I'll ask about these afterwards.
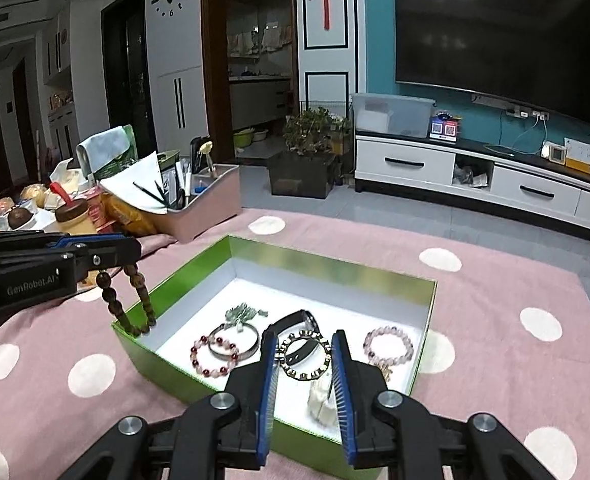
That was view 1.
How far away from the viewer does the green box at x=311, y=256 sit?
Maybe 0.37 m.

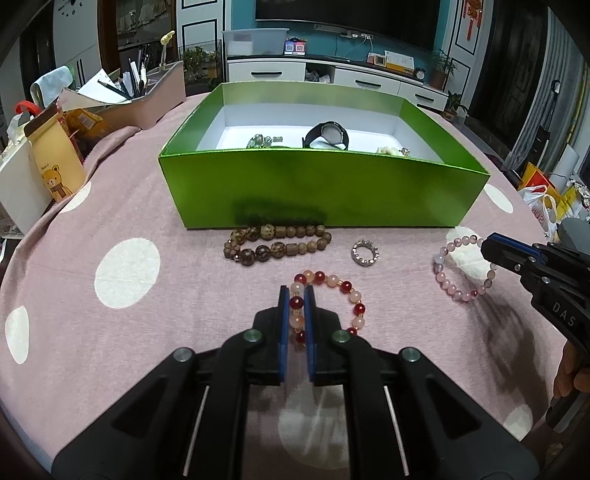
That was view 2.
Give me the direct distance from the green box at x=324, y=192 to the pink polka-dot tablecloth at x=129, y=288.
Straight line: 0.17 m.

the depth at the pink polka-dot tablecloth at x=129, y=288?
0.14 m from the camera.

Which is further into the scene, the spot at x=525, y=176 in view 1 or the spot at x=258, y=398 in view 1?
The spot at x=525, y=176 in view 1, by depth.

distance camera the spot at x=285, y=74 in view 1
The camera is 3.78 m from the spot at x=285, y=74 in view 1.

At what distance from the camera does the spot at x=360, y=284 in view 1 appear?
It's about 0.35 m away.

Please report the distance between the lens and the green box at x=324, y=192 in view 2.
0.16 m from the camera.

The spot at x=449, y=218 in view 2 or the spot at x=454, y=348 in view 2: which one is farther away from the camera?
The spot at x=449, y=218 in view 2 sits farther back.

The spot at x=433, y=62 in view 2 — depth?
The camera is 1.48 m from the spot at x=433, y=62 in view 2.

